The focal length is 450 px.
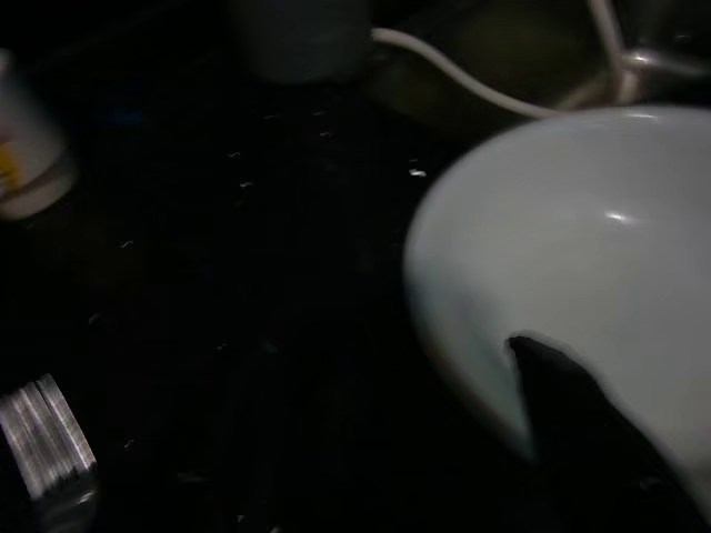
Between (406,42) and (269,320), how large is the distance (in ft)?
0.945

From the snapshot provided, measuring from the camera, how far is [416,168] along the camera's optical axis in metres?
0.267

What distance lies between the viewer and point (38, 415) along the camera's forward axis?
204mm

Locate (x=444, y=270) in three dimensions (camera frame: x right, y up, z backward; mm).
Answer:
(33, -3, -172)

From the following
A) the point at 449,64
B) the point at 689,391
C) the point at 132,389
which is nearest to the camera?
the point at 689,391

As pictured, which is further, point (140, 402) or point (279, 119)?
point (279, 119)

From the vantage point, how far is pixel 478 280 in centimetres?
18.7

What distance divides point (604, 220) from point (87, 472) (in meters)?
0.250

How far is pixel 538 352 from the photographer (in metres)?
0.098

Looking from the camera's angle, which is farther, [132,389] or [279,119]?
[279,119]

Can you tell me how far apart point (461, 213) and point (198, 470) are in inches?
5.77

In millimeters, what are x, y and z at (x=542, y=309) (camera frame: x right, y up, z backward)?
(77, -19, -188)

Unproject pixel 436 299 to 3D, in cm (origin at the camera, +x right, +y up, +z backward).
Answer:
(2.7, -1.2, -15.8)

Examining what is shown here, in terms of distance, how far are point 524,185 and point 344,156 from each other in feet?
0.410

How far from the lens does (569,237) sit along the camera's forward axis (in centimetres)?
20.5

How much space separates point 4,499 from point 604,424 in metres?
0.224

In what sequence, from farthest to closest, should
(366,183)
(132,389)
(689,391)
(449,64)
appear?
(449,64) → (366,183) → (132,389) → (689,391)

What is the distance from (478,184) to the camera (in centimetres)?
19.0

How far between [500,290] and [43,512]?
20.4 centimetres

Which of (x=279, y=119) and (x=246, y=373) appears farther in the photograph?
(x=279, y=119)

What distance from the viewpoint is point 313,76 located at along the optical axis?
33.8cm

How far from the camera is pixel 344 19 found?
322mm

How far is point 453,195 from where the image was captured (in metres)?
0.183
